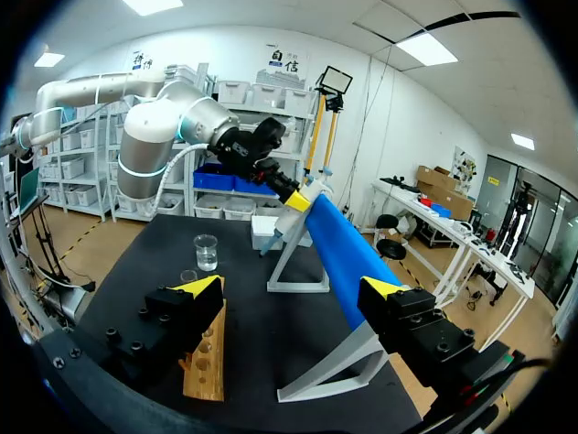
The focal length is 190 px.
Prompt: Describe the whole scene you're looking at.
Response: A black-topped table holds clear glassware, a wooden block with holes and a blue roll or sheet held on a white stand, with a white robot arm reaching over from the left. Your own black gripper with yellow tips is in the foreground. Behind are shelves of storage bins, a white wall with dark lettering, and a long white table on the right with cardboard boxes on it.

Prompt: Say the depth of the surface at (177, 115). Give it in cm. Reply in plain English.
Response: 25 centimetres from the camera.

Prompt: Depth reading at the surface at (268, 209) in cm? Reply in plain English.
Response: I'd say 224 centimetres.

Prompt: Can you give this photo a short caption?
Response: A robot arm works at a black table with a blue roll on a white stand in a lab-like room.

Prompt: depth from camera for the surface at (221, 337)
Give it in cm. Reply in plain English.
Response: The depth is 29 centimetres.

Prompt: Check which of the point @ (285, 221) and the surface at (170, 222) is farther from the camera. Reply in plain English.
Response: It's the surface at (170, 222).

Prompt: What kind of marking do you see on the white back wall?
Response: There are large dark Chinese characters on it.

